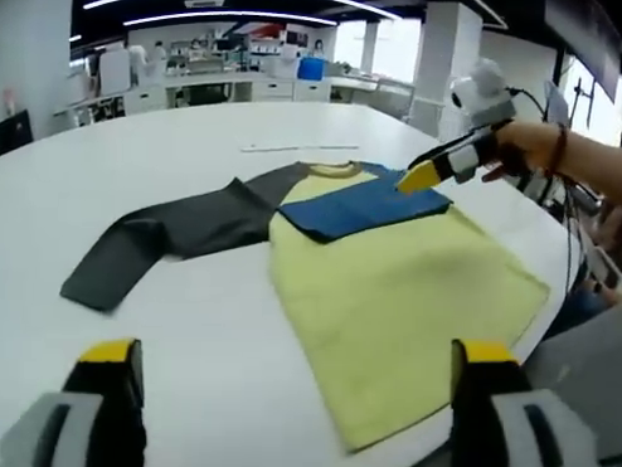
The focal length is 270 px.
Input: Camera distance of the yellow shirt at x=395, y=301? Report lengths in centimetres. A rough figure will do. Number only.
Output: 26
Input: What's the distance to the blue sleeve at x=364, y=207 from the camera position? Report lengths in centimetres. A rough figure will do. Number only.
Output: 40
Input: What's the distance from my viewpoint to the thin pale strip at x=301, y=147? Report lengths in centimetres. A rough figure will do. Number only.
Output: 59
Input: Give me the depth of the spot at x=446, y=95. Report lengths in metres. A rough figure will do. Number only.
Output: 3.47
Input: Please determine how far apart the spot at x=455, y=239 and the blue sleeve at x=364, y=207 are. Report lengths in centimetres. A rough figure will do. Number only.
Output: 15
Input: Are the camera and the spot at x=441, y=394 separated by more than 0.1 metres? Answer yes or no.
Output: yes
